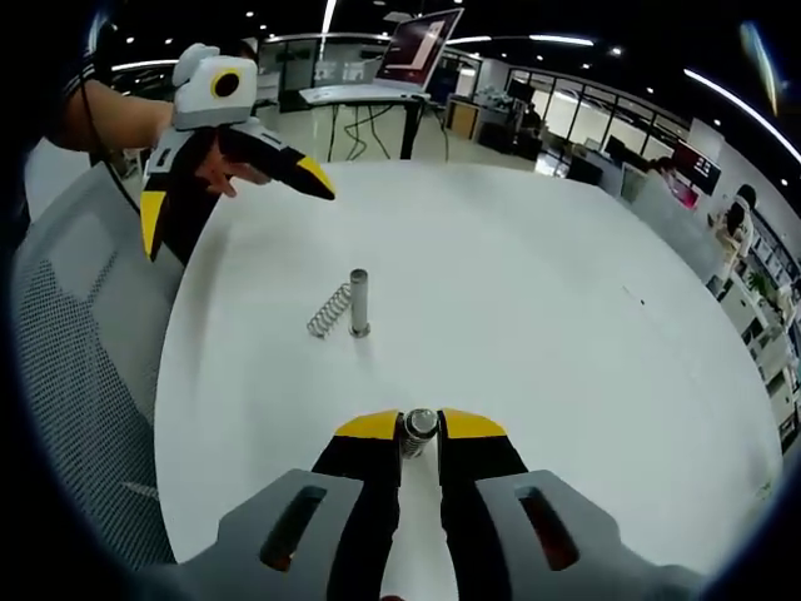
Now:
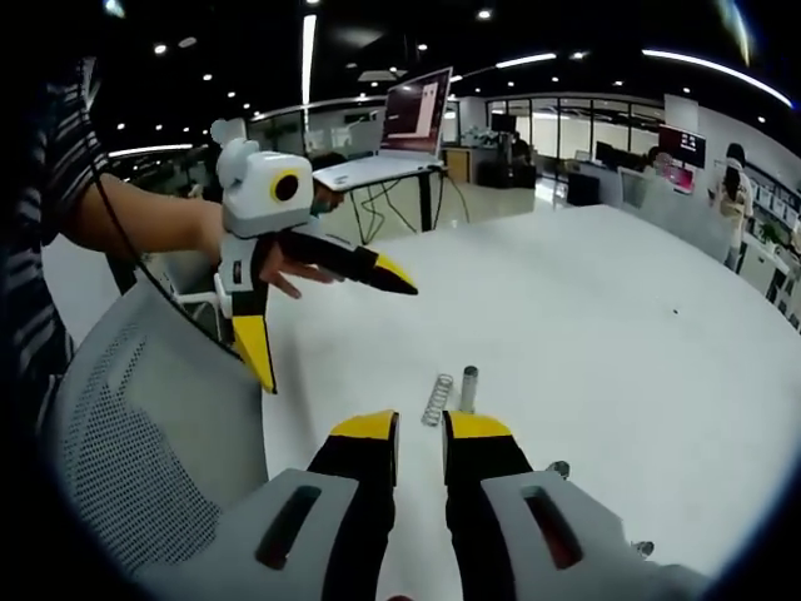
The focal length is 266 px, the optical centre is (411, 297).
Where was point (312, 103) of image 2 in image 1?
[331, 32]
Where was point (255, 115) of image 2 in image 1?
[270, 37]
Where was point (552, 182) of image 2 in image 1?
[555, 161]
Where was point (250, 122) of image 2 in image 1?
[264, 42]
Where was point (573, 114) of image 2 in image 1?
[595, 105]
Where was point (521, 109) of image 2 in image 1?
[543, 84]
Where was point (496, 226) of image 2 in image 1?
[472, 169]
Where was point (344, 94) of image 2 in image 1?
[366, 30]
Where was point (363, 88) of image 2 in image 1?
[387, 27]
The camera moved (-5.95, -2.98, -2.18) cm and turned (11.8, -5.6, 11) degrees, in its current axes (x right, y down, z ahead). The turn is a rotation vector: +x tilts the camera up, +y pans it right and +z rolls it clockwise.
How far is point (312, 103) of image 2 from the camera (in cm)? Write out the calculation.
Same point in image 1: (331, 32)
Lens distortion: too large to triangulate
Depth ≈ 434.9 cm
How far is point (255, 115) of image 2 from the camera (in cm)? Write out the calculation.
Same point in image 1: (270, 37)
Lens distortion: too large to triangulate
Depth ≈ 409.1 cm
